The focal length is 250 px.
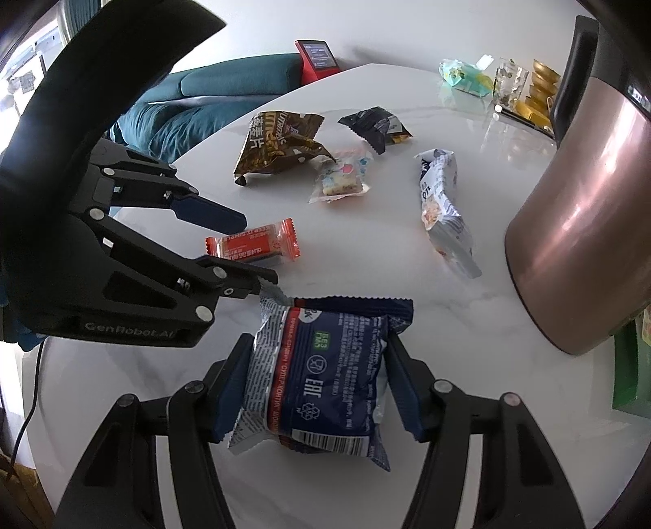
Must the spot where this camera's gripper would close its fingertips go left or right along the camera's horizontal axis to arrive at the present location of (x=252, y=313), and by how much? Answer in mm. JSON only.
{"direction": "left", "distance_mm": 41}

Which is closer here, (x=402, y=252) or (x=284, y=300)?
(x=284, y=300)

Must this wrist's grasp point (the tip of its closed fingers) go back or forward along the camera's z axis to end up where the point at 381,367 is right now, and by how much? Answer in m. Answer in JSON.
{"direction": "back", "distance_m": 0.031}

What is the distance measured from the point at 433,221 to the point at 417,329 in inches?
2.50

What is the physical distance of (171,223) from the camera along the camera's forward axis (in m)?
0.190

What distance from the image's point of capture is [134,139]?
3.331ft

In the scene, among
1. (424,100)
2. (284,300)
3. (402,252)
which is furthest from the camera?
(424,100)

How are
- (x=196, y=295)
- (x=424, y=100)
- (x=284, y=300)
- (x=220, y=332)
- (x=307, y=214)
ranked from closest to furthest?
1. (x=196, y=295)
2. (x=284, y=300)
3. (x=220, y=332)
4. (x=307, y=214)
5. (x=424, y=100)

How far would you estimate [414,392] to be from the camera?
0.074 meters

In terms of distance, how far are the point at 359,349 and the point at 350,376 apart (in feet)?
0.039

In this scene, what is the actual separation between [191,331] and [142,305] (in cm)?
2.1

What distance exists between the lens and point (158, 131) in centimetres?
88.4

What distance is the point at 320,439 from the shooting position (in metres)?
0.082

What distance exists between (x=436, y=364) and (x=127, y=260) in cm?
15.9

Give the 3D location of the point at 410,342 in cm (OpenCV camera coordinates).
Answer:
(5.2, 4.0, 13.2)

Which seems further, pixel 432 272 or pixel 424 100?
pixel 424 100

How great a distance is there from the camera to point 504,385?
0.112 metres

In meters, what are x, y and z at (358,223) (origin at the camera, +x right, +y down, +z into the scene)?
(0.029, -0.037, 0.181)

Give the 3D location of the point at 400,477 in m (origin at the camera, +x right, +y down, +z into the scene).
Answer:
(0.042, 0.105, 0.092)

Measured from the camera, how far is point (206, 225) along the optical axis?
0.156m

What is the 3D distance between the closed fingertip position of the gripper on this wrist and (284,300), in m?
0.031

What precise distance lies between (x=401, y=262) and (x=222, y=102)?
109.1 centimetres

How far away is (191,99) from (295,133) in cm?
120.2

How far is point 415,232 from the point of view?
175mm

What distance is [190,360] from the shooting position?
0.423ft

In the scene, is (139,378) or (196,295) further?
(139,378)

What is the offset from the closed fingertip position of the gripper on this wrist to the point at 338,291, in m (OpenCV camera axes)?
(0.011, -0.025, 0.022)
